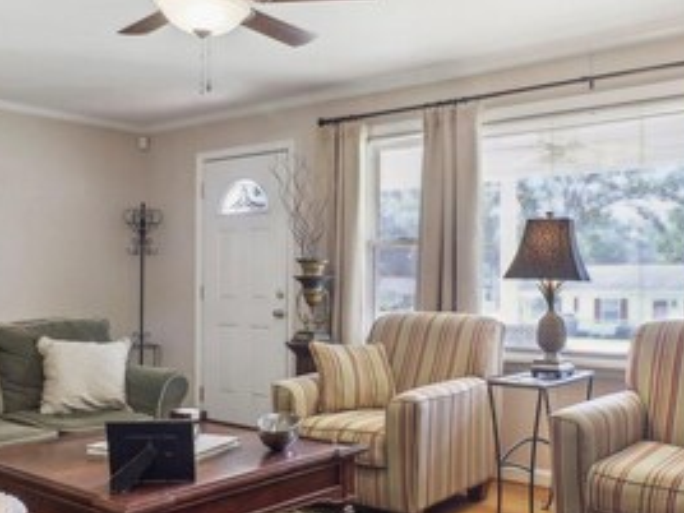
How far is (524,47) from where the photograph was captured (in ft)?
14.1

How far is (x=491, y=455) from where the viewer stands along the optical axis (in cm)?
393

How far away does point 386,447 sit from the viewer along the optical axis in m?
3.41

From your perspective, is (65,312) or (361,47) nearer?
(361,47)

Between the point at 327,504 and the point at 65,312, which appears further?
the point at 65,312

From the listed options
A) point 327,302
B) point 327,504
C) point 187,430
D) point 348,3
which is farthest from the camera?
point 327,302

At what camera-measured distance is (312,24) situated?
4.03 meters

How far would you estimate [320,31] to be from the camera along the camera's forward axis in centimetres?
414

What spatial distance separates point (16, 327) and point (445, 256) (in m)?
2.39

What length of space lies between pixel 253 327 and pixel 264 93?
1703 mm

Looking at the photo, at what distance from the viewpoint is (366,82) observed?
5.10 metres

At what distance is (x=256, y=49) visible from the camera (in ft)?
14.7

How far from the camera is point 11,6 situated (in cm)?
383

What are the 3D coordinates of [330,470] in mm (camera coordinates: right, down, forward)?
(-37, 815, 2932)

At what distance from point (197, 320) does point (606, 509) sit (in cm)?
412

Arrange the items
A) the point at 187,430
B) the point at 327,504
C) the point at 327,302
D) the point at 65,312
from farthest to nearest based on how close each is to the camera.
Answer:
the point at 65,312, the point at 327,302, the point at 327,504, the point at 187,430

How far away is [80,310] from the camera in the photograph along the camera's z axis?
6298 millimetres

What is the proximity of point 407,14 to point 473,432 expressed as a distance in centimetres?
205

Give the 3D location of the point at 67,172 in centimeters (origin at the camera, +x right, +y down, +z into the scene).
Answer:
(-209, -63, 621)

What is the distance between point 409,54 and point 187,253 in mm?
2723

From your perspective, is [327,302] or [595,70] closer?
[595,70]

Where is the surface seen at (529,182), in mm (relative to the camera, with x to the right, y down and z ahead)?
(1093, -421, 4485)

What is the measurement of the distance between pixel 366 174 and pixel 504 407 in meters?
1.75
